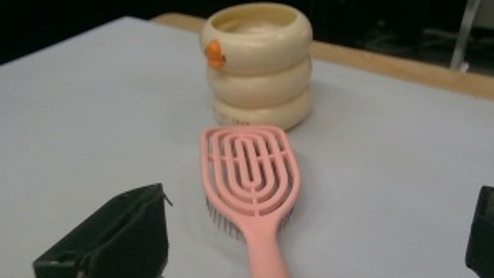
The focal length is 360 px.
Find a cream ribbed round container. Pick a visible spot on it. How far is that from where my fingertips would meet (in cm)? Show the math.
Where the fingertips would meet: pixel (309, 205), depth ≈ 11.2 cm
Cream ribbed round container: pixel (265, 54), depth ≈ 29.7 cm
Forward = object depth - fingertip depth = 29.7 - 11.2 = 18.5 cm
Right of the fingertips ≈ -2.1 cm
Down from the fingertips ≈ -11.4 cm
Distance = sqrt(forward^2 + right^2 + down^2) = sqrt(18.5^2 + (-2.1)^2 + (-11.4)^2) = 21.8 cm
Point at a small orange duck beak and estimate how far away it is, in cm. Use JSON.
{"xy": [213, 49], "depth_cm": 29.8}
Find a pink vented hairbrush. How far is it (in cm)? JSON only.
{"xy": [250, 167], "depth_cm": 27.7}
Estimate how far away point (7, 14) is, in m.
0.70
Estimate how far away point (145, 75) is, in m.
0.47
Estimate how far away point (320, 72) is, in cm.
45.1
